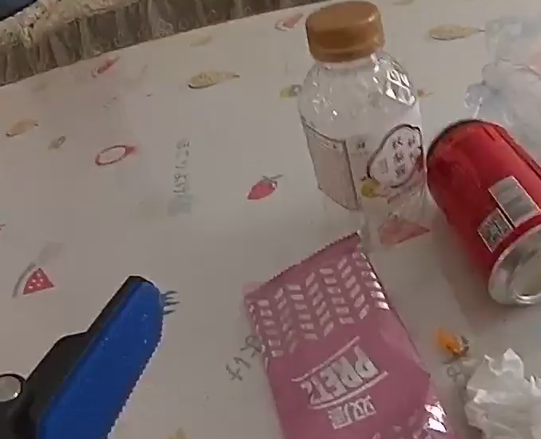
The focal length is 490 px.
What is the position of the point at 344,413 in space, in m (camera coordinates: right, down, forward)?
(0.033, 0.096, 0.228)

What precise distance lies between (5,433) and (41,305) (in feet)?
1.05

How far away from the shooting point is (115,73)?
65.1 cm

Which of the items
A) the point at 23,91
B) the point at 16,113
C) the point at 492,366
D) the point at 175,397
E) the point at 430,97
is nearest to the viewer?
the point at 492,366

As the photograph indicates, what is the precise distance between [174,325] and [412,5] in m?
0.51

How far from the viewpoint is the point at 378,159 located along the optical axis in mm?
257

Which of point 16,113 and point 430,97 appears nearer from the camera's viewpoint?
point 430,97

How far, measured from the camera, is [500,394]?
202 millimetres

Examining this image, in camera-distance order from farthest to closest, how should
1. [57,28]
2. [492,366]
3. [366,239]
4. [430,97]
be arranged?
[57,28]
[430,97]
[366,239]
[492,366]

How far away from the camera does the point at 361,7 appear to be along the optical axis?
0.23m

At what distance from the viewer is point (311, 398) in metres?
0.24

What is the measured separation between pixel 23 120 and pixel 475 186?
1.996 feet

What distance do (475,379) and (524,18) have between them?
469mm

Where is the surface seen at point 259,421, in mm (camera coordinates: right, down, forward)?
(-9, 108, 248)

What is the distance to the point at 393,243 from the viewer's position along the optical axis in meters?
0.31

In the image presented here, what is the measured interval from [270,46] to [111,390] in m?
0.55

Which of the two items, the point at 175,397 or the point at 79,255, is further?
the point at 79,255

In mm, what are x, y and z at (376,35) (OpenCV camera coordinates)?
(51, -91, 229)

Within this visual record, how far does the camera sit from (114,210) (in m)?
0.41

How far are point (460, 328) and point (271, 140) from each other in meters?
0.24

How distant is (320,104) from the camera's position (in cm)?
25.3

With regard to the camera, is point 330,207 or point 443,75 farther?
point 443,75

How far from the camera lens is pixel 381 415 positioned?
8.61 inches
